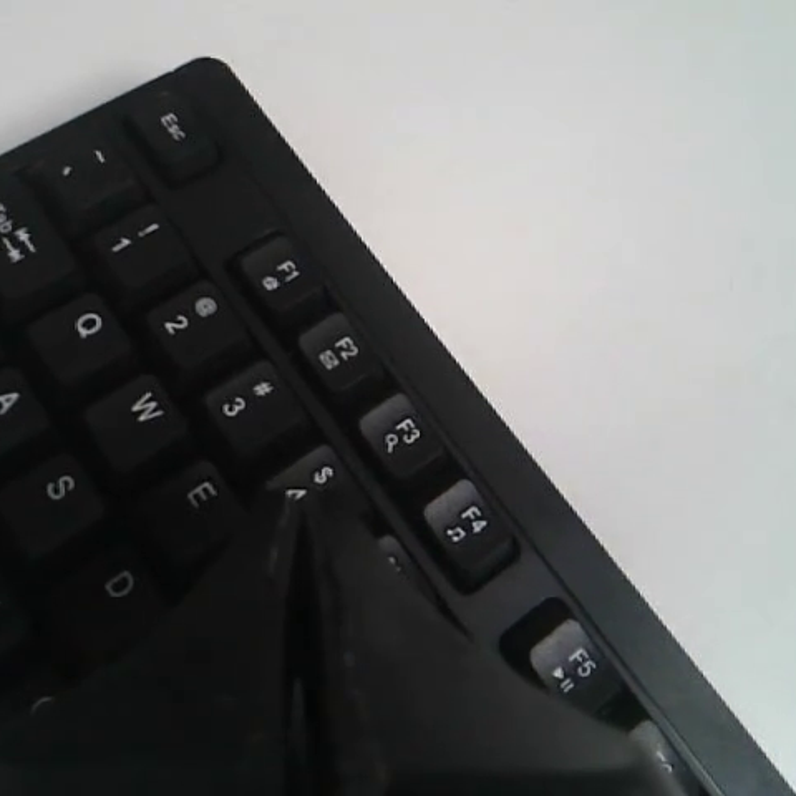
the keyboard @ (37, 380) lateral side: Left.
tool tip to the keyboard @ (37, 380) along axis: 36 mm.
